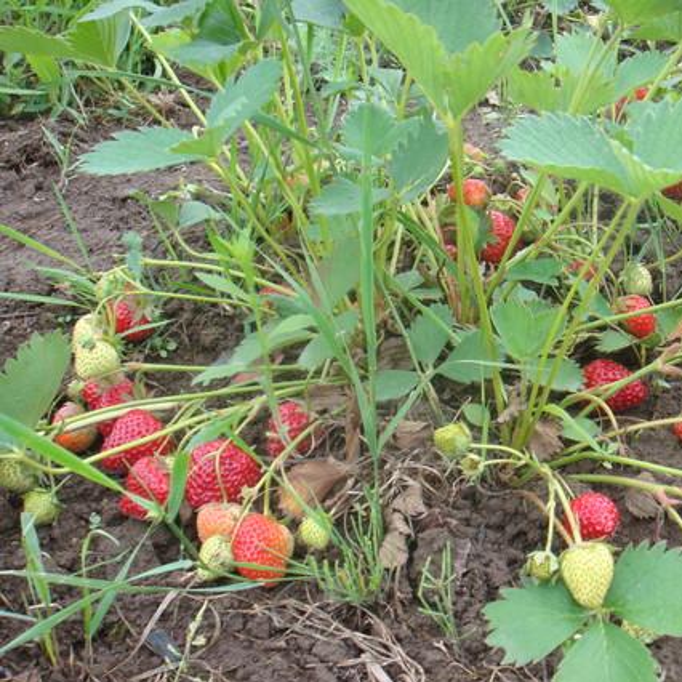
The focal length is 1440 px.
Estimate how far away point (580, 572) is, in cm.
63.2
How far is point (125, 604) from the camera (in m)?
0.69
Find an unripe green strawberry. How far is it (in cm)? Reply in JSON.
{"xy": [588, 573], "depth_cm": 63.0}
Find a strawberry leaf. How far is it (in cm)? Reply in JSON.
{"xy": [668, 589], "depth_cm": 61.6}
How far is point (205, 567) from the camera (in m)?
0.68
